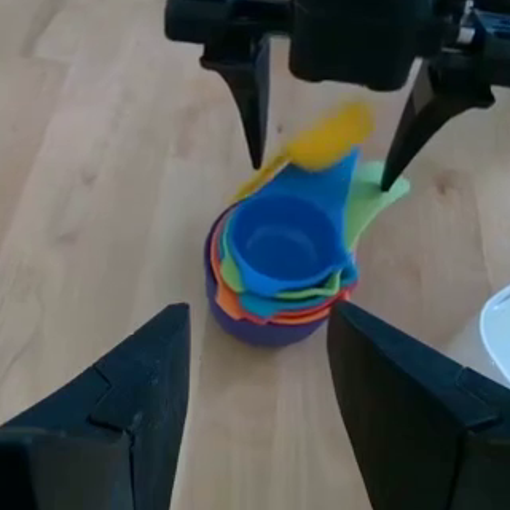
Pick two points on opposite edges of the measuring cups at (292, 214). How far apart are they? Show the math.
Physical size ≈ 7.6 cm
Opposite edges: (247, 180), (356, 263)
Size in the image = √((356 - 247)² + (263 - 180)²) = 137 px
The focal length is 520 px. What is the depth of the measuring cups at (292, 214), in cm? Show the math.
Depth = focal length · physical size / size in the image = 520 · 7.6 / 137 = 28.8 cm
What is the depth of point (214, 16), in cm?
23.9
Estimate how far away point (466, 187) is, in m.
0.384
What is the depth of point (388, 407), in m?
0.078
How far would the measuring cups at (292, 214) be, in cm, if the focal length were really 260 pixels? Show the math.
Depth = focal length · physical size / size in the image = 260 · 7.6 / 137 = 14.4 cm
